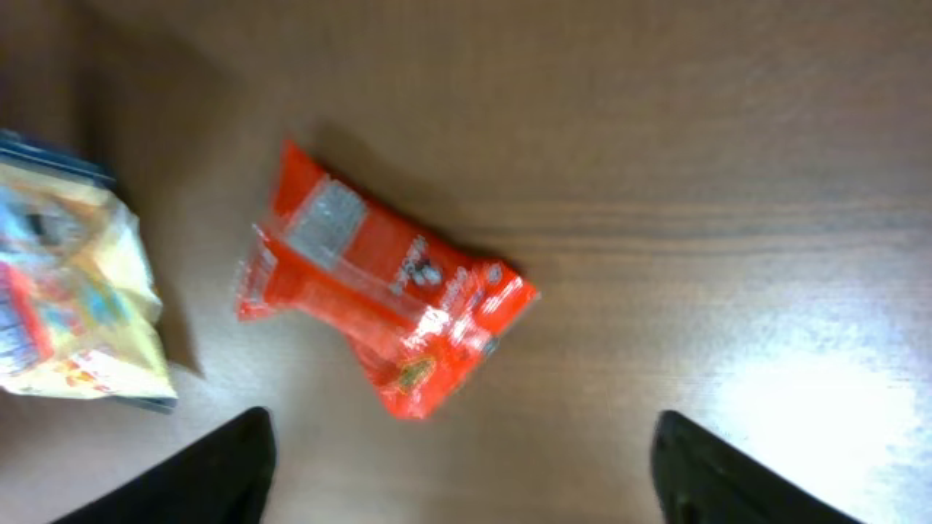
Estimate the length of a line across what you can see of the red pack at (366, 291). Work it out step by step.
Physical size ≈ 15.4 cm
Edges: (258, 231), (483, 357)
Apparent size = √((483 - 258)² + (357 - 231)²) = 258 px
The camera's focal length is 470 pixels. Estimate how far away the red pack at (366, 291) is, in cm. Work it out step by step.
Depth = focal length · physical size / apparent size = 470 · 15.4 / 258 = 28.1 cm
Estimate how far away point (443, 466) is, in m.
0.333
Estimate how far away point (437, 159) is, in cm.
27.4
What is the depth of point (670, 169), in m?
0.247
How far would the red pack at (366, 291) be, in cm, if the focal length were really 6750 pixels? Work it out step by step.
Depth = focal length · physical size / apparent size = 6750 · 15.4 / 258 = 402.9 cm
